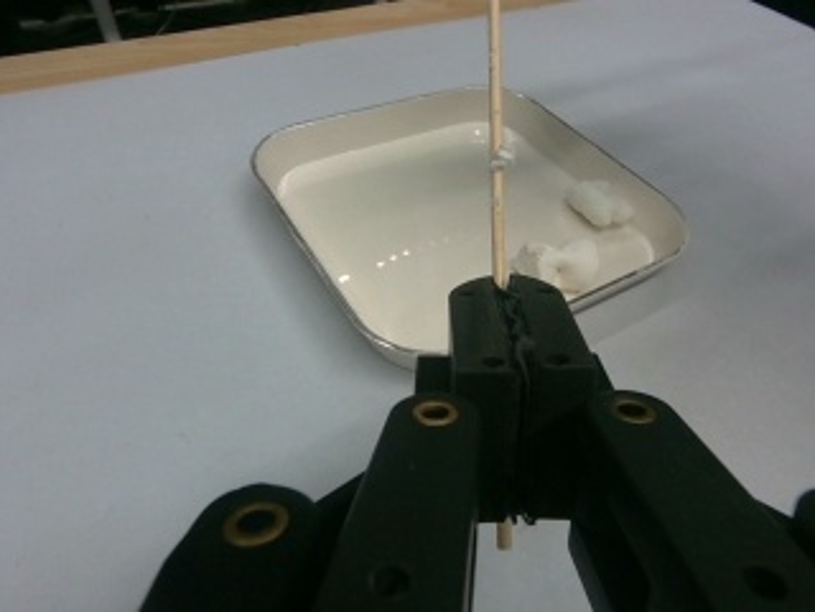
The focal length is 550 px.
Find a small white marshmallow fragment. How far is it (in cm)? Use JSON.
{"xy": [592, 197], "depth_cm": 25.0}
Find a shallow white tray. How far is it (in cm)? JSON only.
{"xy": [375, 172], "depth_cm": 26.8}
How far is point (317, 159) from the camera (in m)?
0.269
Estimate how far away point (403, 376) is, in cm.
19.2
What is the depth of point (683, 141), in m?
0.313
